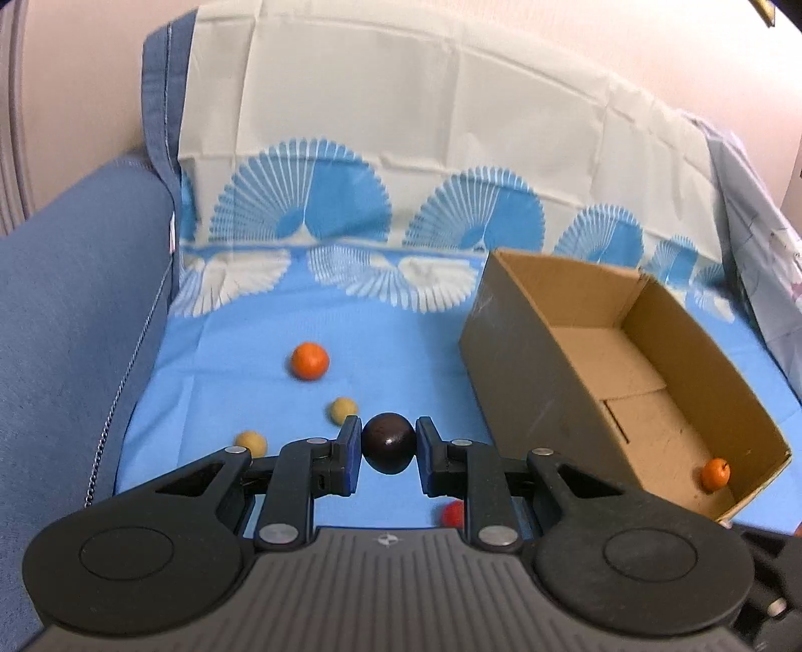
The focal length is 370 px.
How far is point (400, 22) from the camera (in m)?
0.410
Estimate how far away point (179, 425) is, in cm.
30.6
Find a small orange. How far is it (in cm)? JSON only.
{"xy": [310, 358], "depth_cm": 36.8}
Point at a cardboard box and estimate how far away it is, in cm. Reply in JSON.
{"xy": [602, 336], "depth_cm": 48.3}
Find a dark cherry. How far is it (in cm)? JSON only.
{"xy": [388, 435], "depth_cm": 13.6}
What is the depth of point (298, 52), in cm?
40.1
